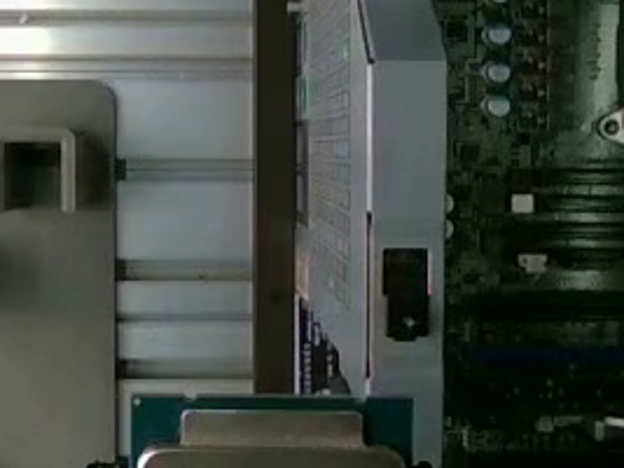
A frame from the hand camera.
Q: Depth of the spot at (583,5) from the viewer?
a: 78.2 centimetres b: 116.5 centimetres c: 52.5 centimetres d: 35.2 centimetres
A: d
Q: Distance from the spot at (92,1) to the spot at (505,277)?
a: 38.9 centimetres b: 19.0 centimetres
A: b
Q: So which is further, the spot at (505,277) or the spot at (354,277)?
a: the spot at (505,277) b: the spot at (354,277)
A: a
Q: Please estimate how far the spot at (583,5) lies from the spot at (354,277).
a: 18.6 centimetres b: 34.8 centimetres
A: a
